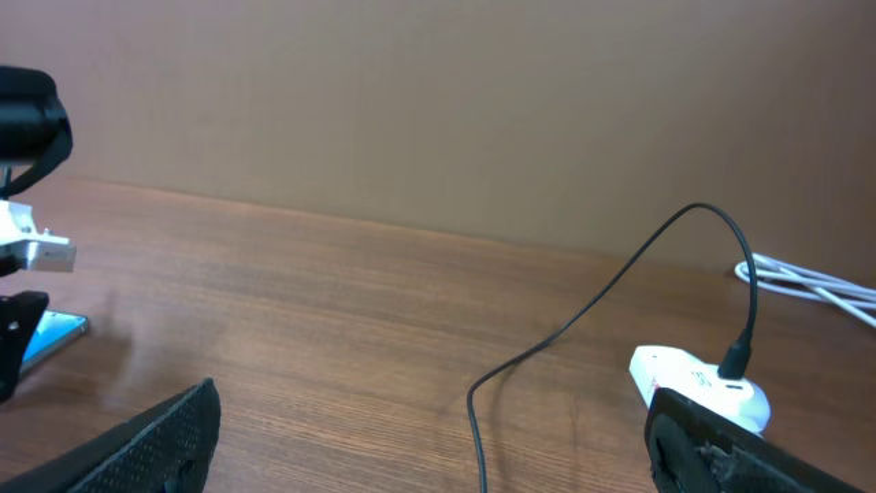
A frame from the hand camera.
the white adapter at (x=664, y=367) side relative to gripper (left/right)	right
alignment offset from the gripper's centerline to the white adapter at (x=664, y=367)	right 17.8 centimeters, then down 15.8 centimeters
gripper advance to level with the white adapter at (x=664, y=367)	20.3 centimeters
